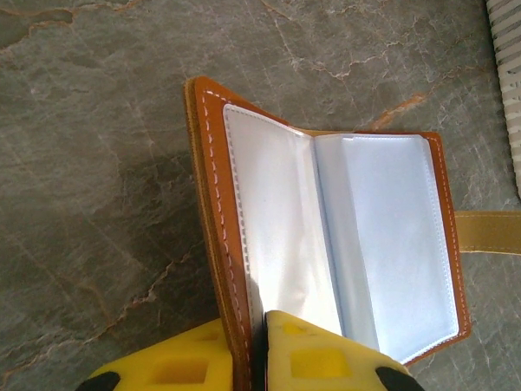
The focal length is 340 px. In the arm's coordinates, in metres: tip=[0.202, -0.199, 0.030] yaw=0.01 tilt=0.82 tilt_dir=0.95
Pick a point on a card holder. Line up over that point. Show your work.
Card holder: at (342, 230)
Where the gripper would land: (221, 320)
Gap right in the image ≈ 0.048 m
Gap up in the image ≈ 0.032 m
Image right, in the arm's axes = (cos(yaw), sin(yaw)) = (cos(0.01), sin(0.01)) = (1.000, 0.010)
Image up, in the arm's axes = (-sin(yaw), cos(yaw)) = (-0.010, 1.000)
Move = gap right × image right + gap up × image up = 0.048 × (1.000, 0.010) + 0.032 × (-0.010, 1.000) = (0.048, 0.032) m
New position = tip + move = (0.202, -0.199) + (0.048, 0.032) = (0.250, -0.167) m
Length of the move = √(0.048² + 0.032²) = 0.058 m
Lined up already (within 0.02 m)? 0.058 ≥ 0.02, so no
